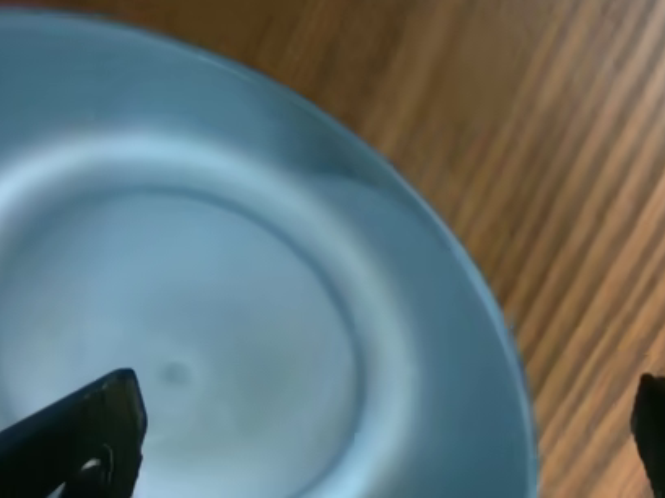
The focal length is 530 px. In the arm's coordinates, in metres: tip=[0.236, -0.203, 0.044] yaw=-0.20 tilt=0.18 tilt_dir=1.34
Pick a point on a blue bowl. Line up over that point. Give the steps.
Blue bowl: pixel (165, 287)
Where the gripper would land: (401, 294)
Gap right in the image ≈ -0.069 m
Gap up in the image ≈ -0.004 m
Image right, in the arm's axes = (cos(yaw), sin(yaw)) = (cos(-0.20), sin(-0.20)) = (0.980, -0.199)
Image up, in the arm's axes = (-sin(yaw), cos(yaw)) = (0.199, 0.980)
Move = gap right · image right + gap up · image up = -0.069 · (0.980, -0.199) + (-0.004) · (0.199, 0.980) = (-0.068, 0.010) m
Goal = tip + move = (0.236, -0.203) + (-0.068, 0.010) = (0.168, -0.193) m
Distance to move = √((-0.068)² + 0.010²) = 0.069 m
Lined up before the move (within 0.02 m)? 0.069 ≥ 0.02, so no
